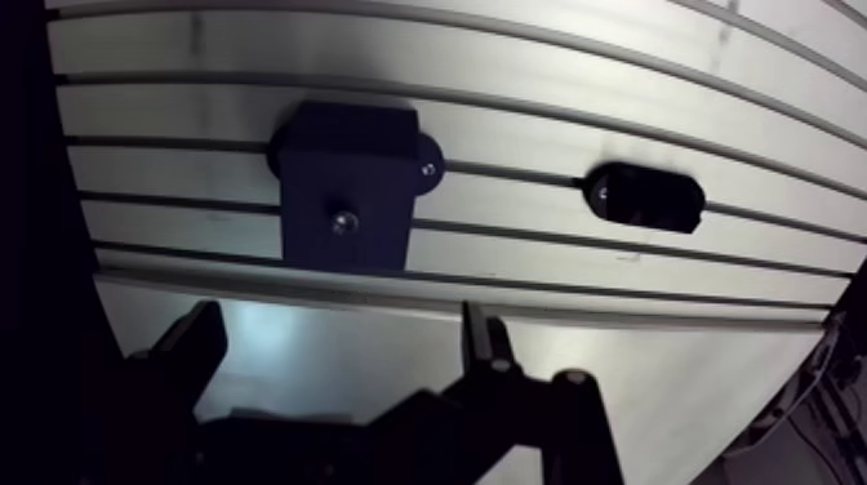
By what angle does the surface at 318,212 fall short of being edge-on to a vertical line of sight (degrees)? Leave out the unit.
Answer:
89
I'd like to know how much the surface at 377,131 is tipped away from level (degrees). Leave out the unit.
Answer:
89
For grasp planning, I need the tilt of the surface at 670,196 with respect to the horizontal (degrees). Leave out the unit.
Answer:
68
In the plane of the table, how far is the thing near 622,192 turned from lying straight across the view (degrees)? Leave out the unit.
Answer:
4
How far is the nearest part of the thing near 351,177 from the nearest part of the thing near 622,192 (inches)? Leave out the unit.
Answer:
4
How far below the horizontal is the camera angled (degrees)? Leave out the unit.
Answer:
53
